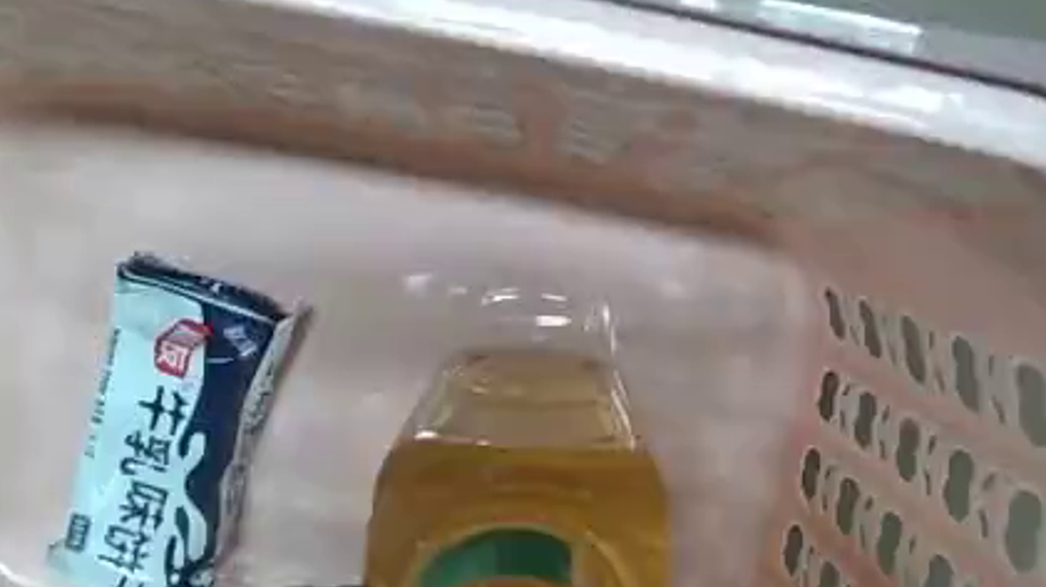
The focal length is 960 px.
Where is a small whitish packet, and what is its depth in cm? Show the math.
Location: (197, 351)
Edge pixels: (93, 416), (247, 463)
Size in the image = sqrt((247 - 93)^2 + (463 - 416)^2) = 161 px
Actual size: about 4.1 cm
Distance = focal length * actual size / size in the image = 960 * 4.1 / 161 = 24.4 cm
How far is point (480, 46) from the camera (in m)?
0.11
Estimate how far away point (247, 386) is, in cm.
25.6
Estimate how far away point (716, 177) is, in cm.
21.7
